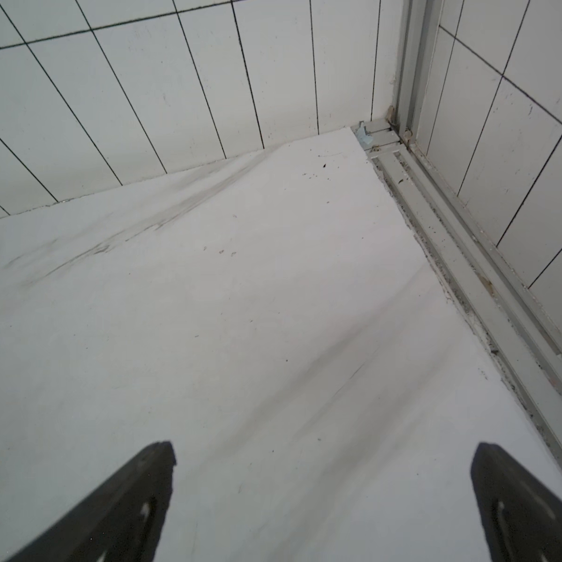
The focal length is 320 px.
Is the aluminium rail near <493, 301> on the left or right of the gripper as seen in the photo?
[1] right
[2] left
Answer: 1
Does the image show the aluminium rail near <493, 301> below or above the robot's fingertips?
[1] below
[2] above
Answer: 2
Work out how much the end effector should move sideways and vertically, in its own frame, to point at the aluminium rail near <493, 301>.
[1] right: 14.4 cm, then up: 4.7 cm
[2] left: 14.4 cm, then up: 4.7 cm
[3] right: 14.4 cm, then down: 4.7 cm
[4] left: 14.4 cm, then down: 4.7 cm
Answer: 3
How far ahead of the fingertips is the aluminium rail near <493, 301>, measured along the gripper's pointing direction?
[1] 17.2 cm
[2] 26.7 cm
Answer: 1
